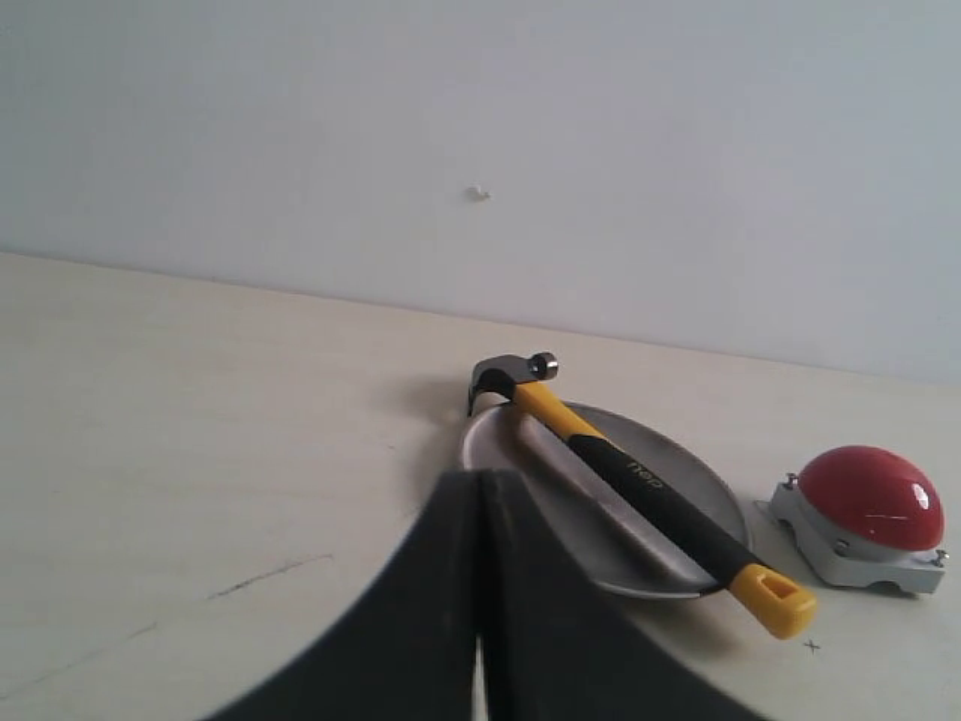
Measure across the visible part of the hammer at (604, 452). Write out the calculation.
Real span ≈ 28.0 cm
Endpoints: (480, 362), (815, 605)
Apparent span = √((815 - 480)² + (605 - 362)²) = 414 px
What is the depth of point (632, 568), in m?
0.448
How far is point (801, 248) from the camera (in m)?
0.745
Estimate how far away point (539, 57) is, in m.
0.605
